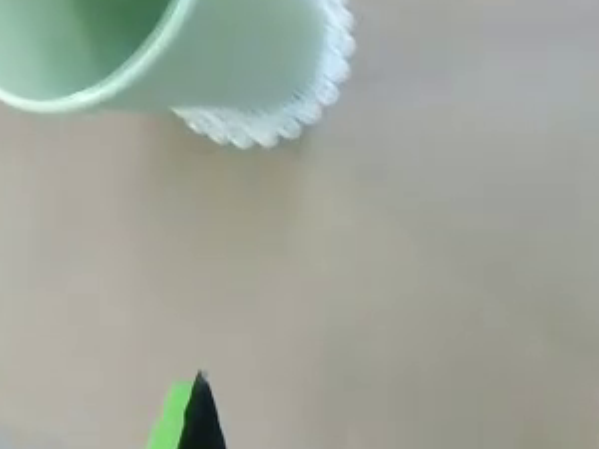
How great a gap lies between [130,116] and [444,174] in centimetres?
15.6

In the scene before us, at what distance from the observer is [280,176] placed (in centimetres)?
33.4

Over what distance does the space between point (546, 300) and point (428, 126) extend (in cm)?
9.4

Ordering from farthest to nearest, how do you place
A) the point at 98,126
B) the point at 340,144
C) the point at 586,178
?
the point at 98,126 → the point at 340,144 → the point at 586,178

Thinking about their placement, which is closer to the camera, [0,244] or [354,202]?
[354,202]

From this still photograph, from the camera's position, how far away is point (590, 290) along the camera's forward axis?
30.1 centimetres

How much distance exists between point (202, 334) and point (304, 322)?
0.053m

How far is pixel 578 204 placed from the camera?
299 mm

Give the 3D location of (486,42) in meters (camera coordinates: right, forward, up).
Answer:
(0.081, 0.303, 0.079)

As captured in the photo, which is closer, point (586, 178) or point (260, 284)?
point (586, 178)

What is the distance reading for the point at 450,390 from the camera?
1.058 feet

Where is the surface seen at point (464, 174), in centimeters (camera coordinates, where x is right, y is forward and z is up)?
(7.2, 31.1, 2.1)

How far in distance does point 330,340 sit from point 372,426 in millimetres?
46

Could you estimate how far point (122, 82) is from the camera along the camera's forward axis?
0.571 ft

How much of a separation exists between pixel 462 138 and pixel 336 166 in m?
0.058

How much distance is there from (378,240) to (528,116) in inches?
3.40

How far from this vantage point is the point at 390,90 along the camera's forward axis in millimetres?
316

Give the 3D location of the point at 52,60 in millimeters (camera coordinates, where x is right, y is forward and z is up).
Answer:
(-82, 225, 51)

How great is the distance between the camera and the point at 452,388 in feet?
1.056

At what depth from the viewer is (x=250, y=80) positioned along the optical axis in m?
0.255

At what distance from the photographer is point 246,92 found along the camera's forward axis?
268mm

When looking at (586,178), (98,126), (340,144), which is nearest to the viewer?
(586,178)

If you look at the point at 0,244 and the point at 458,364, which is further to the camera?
the point at 0,244
